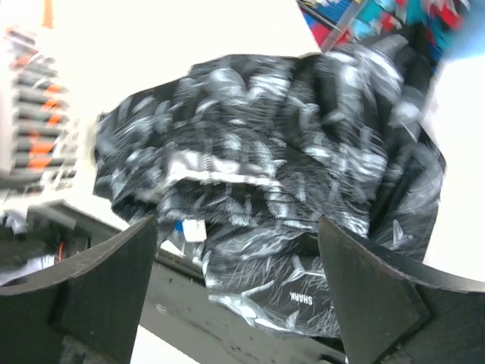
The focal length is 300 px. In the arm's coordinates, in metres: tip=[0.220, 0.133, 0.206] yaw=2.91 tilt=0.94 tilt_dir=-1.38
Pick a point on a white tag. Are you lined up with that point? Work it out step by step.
White tag: at (194, 227)
Going straight down, the gripper lands at: (316, 199)
Error right in the image ~ -0.146 m
Error up in the image ~ -0.040 m
Image right, in the arm's axes = (cos(yaw), sin(yaw)) = (cos(2.91), sin(2.91)) = (-0.973, 0.230)
Image up, in the arm's axes = (-sin(yaw), cos(yaw)) = (-0.230, -0.973)
Move = error right * image right + error up * image up = -0.146 * (-0.973, 0.230) + (-0.040) * (-0.230, -0.973) = (0.151, 0.005) m
New position = tip + move = (0.220, 0.133) + (0.151, 0.005) = (0.371, 0.138) m
Length of the move = sqrt(0.151**2 + 0.005**2) = 0.151 m
Lined up (within 0.02 m)? 0.151 >= 0.02, so no
